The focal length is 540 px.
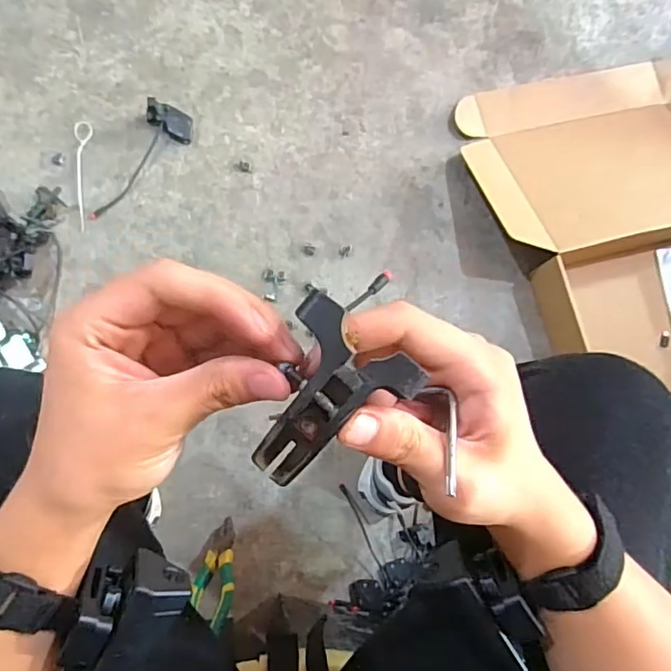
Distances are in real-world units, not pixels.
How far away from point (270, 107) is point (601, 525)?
0.865 m

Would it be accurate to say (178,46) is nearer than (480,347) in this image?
No

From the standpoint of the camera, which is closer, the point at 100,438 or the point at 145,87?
the point at 100,438

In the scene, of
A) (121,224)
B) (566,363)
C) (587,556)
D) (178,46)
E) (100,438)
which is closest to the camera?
(100,438)

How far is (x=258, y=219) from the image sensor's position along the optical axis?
90.6 centimetres

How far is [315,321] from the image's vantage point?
18.6cm

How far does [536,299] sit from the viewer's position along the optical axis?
3.054ft

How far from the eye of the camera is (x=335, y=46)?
3.262 ft

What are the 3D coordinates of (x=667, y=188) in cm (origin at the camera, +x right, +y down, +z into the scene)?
(55.0, -23.6, 97.9)

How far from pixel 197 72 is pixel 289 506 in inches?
28.85

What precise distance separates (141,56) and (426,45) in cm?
49.2

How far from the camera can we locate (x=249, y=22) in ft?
3.218

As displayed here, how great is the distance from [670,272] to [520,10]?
0.544 m

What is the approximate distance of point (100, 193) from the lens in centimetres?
86.5

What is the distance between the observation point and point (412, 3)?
1038 mm

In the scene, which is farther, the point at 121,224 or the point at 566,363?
the point at 121,224

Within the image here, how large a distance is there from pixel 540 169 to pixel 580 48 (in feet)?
0.875

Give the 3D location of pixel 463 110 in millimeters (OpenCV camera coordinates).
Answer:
(216, -382, 1004)

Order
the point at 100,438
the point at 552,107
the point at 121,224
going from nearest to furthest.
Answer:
the point at 100,438
the point at 121,224
the point at 552,107

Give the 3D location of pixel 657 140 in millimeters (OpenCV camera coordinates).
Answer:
(570, -338, 1054)

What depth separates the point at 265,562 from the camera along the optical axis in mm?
786

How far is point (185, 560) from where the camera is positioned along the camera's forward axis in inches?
29.97

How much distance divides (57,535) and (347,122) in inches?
34.95
